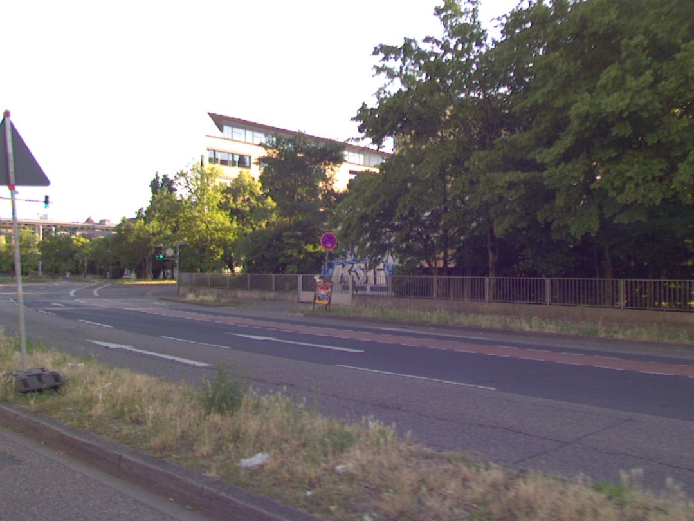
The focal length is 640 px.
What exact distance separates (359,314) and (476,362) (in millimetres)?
11677

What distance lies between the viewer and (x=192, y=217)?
150 ft

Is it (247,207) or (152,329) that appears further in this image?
(247,207)

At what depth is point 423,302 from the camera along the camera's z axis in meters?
24.5

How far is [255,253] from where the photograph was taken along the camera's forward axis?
34.3 metres

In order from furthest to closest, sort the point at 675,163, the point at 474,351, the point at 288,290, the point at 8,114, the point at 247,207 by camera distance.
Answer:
the point at 247,207, the point at 288,290, the point at 675,163, the point at 474,351, the point at 8,114

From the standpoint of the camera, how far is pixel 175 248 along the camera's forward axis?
4371 centimetres

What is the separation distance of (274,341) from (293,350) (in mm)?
1765

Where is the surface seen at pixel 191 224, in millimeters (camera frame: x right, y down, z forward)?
(-10485, -2398, 43533)

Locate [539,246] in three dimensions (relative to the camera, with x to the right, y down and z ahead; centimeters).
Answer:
(742, -51, 2476)

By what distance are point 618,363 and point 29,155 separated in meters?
9.42

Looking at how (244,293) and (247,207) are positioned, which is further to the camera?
(247,207)

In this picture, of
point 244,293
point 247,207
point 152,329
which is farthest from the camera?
point 247,207

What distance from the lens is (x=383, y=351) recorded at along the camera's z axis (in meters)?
12.5

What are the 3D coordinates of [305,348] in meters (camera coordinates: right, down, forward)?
(-0.82, 1.70, 12.77)

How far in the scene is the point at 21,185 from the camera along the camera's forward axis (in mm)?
6969

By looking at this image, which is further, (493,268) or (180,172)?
(180,172)

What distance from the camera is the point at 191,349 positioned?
40.7 ft

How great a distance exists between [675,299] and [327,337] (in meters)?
16.0

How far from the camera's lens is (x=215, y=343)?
44.8 feet

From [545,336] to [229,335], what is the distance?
7.79 metres

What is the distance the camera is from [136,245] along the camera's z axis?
78.8 m

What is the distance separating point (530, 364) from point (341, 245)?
16.2m
